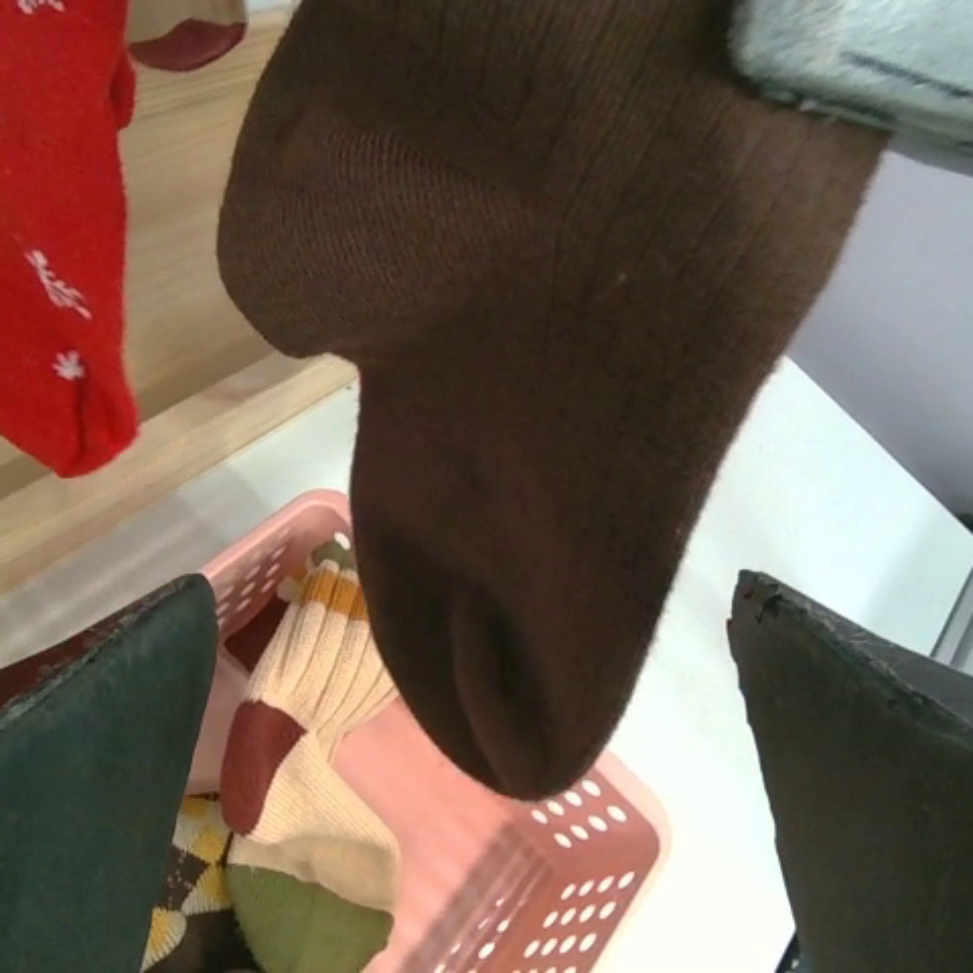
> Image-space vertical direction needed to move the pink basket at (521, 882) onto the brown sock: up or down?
Up
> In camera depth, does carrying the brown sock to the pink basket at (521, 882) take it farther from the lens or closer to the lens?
Farther
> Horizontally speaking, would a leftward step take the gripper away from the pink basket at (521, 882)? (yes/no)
Yes
